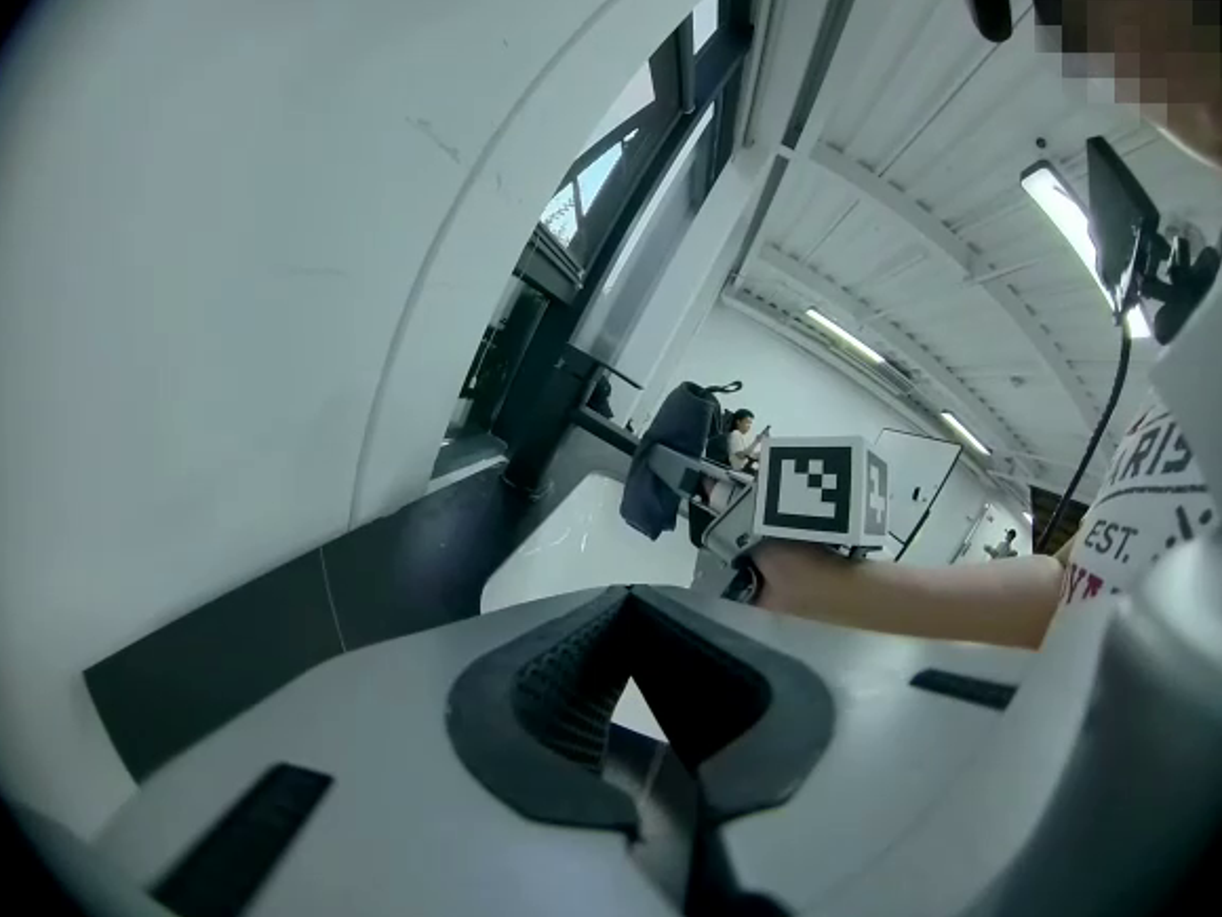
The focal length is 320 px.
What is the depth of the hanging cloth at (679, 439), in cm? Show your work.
True span ≈ 15.0 cm
Opposite edges: (635, 528), (705, 389)
Apparent span = sqrt((705 - 635)^2 + (528 - 389)^2) = 156 px
Distance = focal length * true span / apparent span = 320 * 15.0 / 156 = 30.8 cm
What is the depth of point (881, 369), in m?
3.75
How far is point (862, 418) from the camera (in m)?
4.03
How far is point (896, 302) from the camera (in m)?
2.67
